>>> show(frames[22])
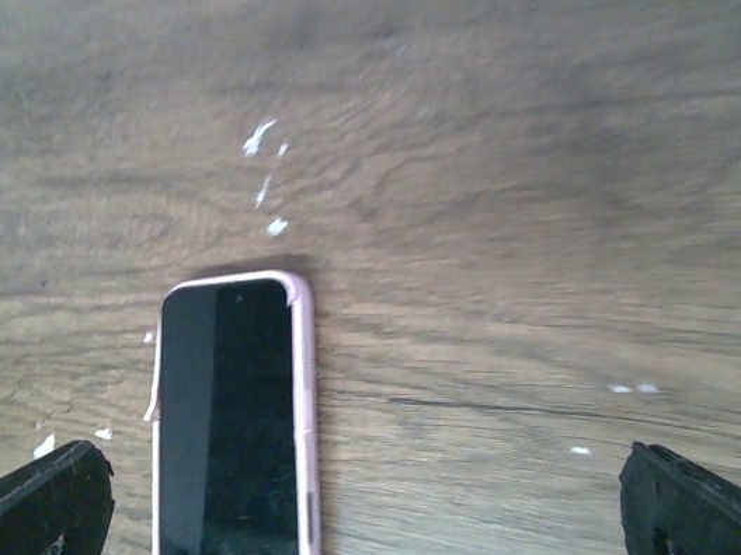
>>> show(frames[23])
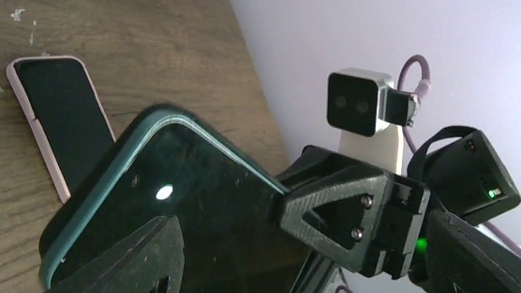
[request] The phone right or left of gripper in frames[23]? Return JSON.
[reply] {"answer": "left"}
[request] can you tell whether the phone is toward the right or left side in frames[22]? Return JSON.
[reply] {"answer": "left"}
